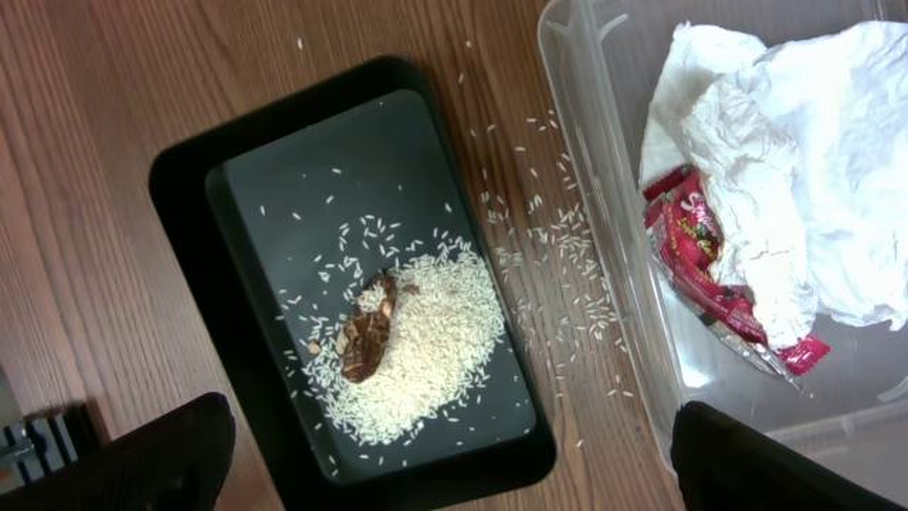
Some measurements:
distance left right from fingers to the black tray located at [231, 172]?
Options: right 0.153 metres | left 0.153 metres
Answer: left 0.153 metres
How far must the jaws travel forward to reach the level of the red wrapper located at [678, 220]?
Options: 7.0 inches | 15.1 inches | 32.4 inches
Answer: 7.0 inches
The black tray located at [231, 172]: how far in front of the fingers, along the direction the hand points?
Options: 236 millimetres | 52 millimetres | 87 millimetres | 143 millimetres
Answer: 236 millimetres
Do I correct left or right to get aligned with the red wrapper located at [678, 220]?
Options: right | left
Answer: right
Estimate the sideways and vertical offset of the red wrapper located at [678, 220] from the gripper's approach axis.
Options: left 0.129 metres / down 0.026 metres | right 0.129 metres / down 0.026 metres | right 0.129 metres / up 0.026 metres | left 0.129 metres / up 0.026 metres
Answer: right 0.129 metres / down 0.026 metres
